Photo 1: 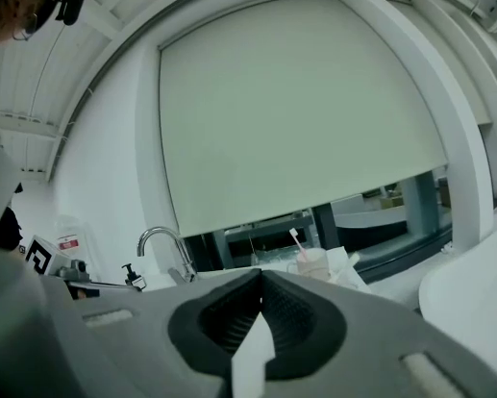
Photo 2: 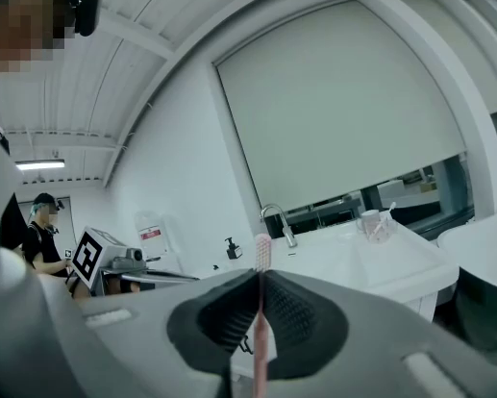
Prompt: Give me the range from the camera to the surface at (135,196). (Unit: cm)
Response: 200.9 centimetres.

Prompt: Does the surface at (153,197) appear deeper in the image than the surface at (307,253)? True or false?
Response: True.

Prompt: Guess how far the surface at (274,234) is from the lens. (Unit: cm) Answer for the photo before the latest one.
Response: 126.1 centimetres.

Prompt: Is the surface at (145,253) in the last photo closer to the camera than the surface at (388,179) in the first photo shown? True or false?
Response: False.

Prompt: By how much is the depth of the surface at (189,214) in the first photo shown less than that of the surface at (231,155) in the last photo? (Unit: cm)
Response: 25.2 centimetres.

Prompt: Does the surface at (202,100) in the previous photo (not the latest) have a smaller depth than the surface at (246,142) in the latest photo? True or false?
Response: True.

